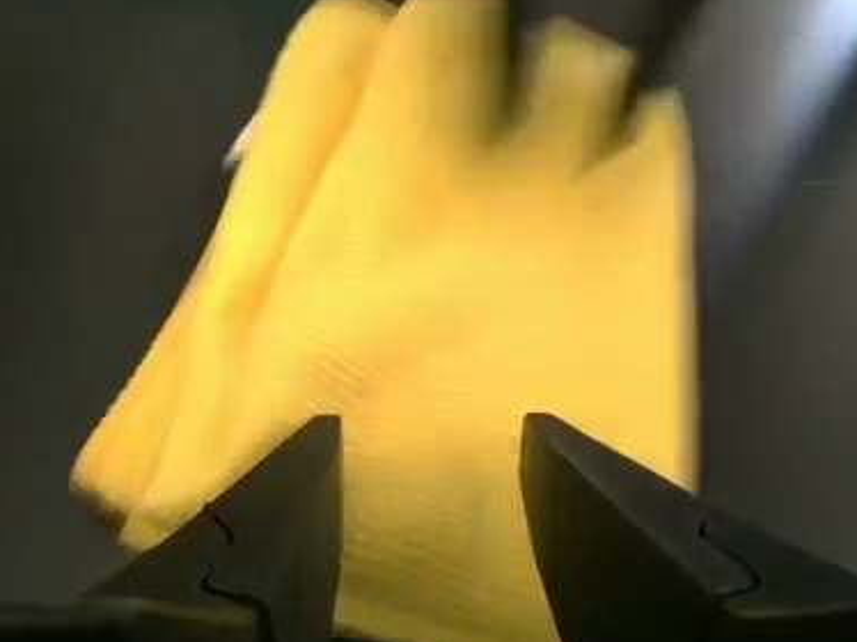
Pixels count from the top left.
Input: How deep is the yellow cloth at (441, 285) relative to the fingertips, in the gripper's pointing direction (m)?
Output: 0.051 meters
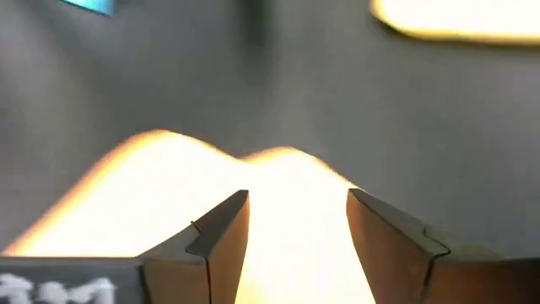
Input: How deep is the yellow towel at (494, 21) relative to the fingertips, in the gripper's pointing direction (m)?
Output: 0.104 meters
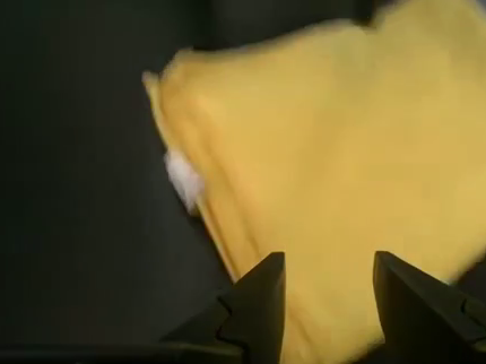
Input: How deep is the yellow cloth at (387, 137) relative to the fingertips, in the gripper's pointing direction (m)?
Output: 0.095 meters
